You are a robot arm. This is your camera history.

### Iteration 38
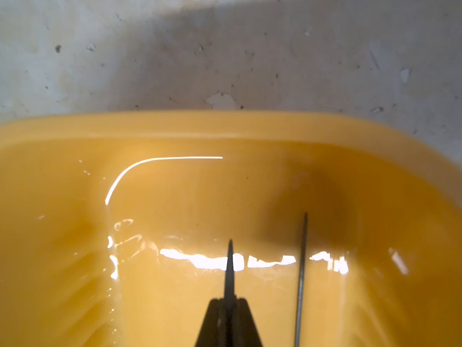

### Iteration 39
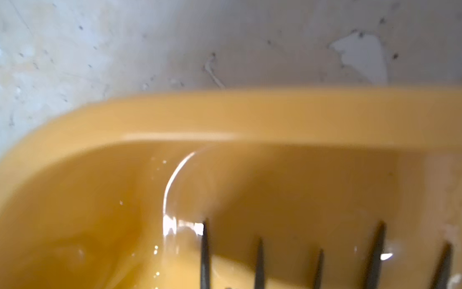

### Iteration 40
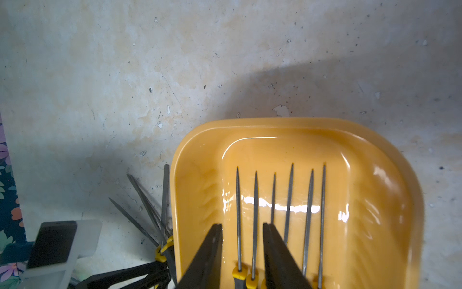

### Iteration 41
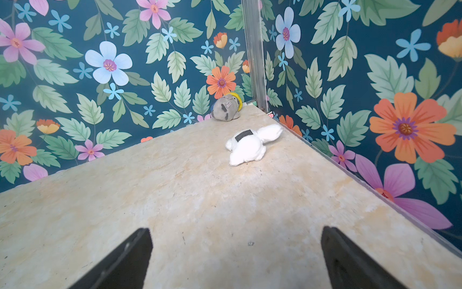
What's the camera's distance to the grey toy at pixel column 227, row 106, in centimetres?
45.4 centimetres
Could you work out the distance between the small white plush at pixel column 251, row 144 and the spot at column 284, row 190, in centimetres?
9.4 centimetres
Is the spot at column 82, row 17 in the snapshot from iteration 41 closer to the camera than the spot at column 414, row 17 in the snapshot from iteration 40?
no
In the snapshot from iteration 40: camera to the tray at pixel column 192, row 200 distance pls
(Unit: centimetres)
15.7 centimetres
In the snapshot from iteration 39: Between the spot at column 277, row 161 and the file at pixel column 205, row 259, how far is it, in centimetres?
4.7 centimetres
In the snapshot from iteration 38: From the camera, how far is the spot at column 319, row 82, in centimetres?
11.0 centimetres
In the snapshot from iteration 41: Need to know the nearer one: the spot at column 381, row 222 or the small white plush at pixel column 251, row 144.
the spot at column 381, row 222
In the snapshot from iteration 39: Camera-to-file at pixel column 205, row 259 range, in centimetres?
11.2 centimetres
